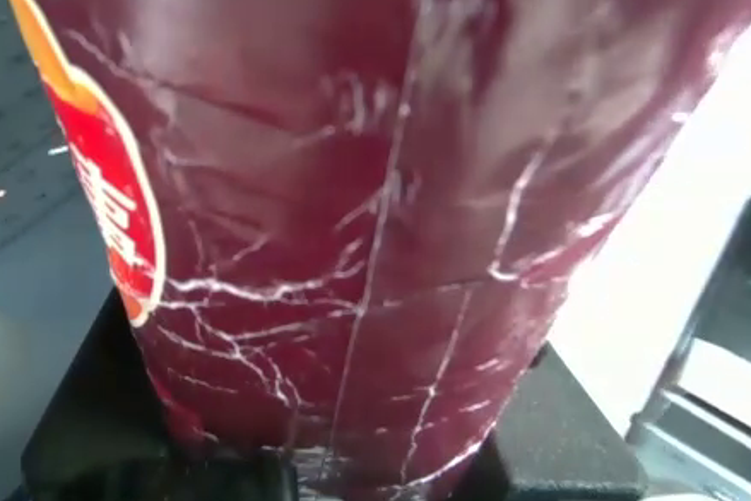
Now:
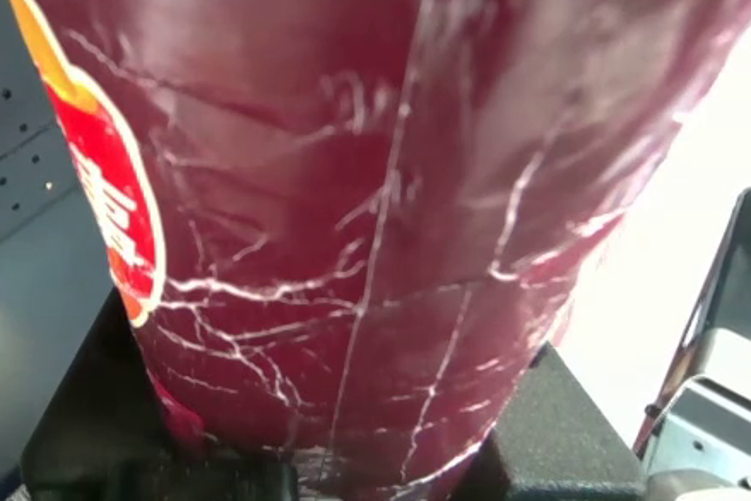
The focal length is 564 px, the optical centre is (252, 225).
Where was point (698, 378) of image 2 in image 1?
[682, 392]
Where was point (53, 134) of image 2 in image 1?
[47, 147]
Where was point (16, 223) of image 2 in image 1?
[12, 233]
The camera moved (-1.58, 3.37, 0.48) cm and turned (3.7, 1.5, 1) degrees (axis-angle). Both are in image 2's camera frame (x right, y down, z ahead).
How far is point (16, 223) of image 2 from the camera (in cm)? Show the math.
Match in image 1: (12, 233)
Lens distortion: small
Without the rotation = (12, 233) rotated by (-3.7, -1.5, -1) degrees = (-6, 274)
Parallax in y = 274 - 223 = 51 px
Pixels from centre = 274 - 225 = 49 px
Depth = (focal length × move down - pixels from centre × move ahead) / parallax = (564 × 3.37 - 49 × 0.48) / 51 = (1900.68 - 23.52) / 51 = 1877.16 / 51 = 36.8 cm
